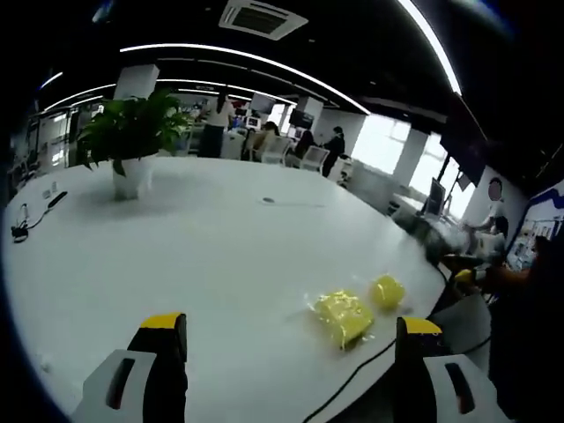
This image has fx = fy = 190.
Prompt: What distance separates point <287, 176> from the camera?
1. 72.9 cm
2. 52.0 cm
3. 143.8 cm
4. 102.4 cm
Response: 4

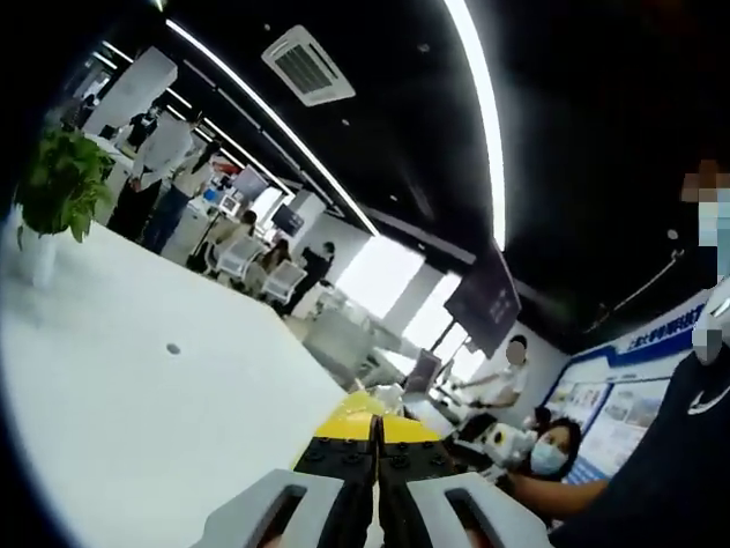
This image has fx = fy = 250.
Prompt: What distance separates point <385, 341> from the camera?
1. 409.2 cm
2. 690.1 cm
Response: 1

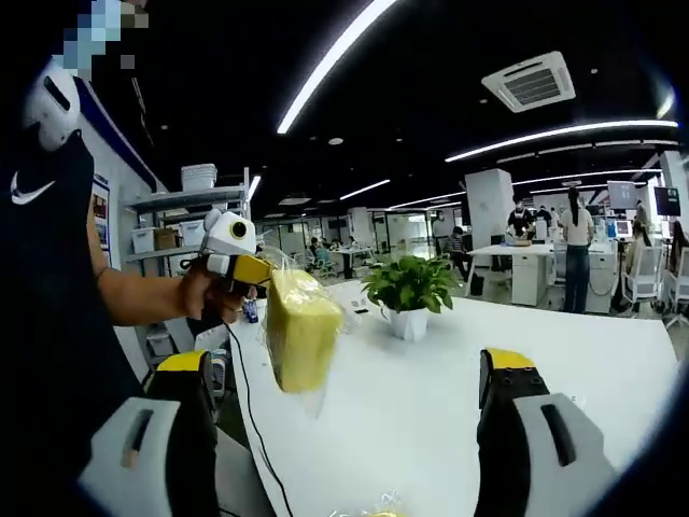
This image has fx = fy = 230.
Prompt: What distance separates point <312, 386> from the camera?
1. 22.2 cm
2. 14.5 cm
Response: 2

